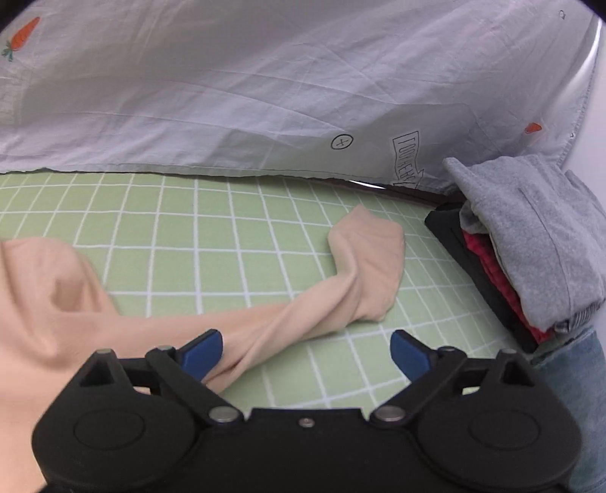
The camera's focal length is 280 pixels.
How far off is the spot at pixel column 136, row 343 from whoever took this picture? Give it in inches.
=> 5.3 in
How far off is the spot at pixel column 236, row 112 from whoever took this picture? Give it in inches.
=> 10.5 in
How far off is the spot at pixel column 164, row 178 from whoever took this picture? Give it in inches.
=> 10.9 in
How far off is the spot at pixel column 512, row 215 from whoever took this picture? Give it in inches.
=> 9.8 in
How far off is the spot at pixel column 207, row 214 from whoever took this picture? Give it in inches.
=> 10.3 in
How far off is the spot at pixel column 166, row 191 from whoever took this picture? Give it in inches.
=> 10.4 in
